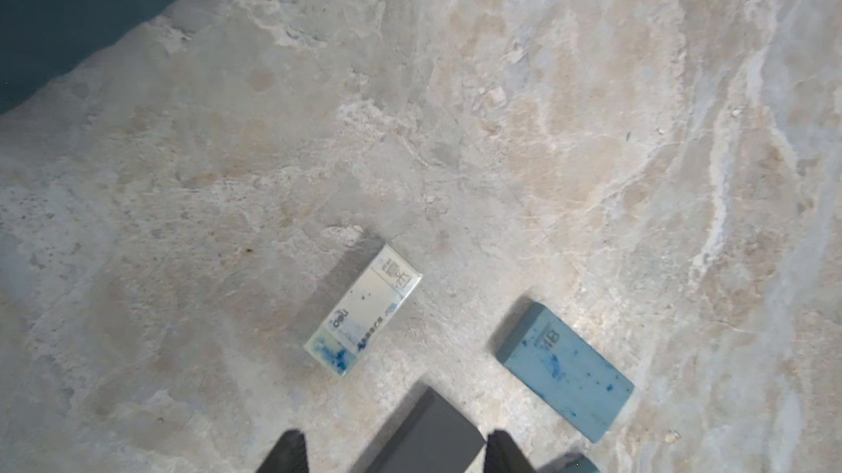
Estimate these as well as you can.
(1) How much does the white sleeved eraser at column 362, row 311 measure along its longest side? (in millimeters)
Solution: Around 42 millimeters
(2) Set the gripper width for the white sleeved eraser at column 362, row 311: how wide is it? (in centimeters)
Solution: Around 1.6 centimeters
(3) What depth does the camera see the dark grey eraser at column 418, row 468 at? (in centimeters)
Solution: Around 14.4 centimeters
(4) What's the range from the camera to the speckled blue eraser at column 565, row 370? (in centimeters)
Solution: Around 15.0 centimeters
